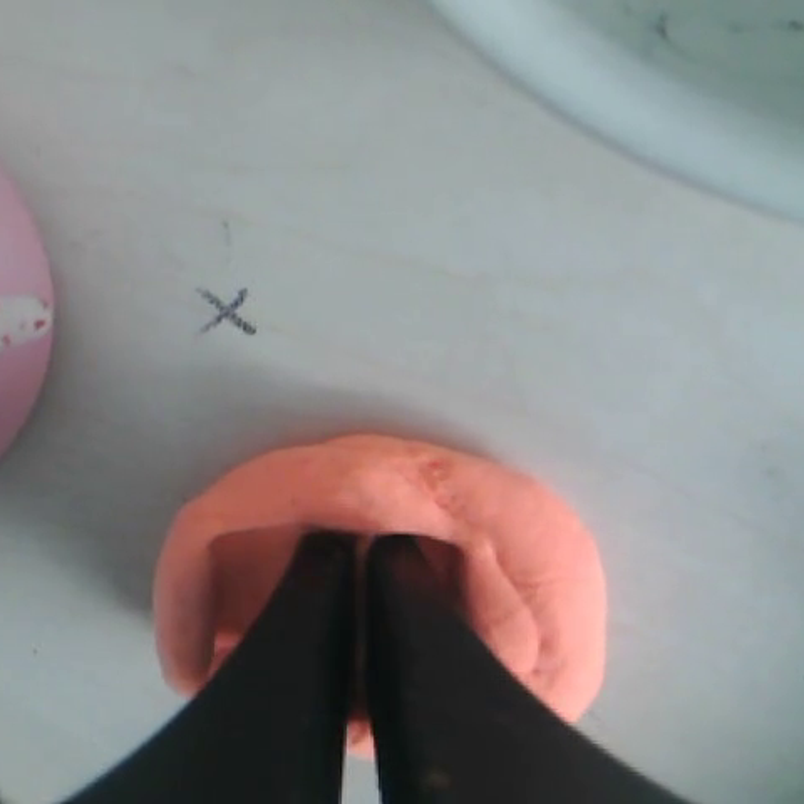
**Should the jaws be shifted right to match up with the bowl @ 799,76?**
Yes.

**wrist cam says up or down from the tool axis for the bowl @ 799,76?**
Up.

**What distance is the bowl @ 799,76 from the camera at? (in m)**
0.093 metres.

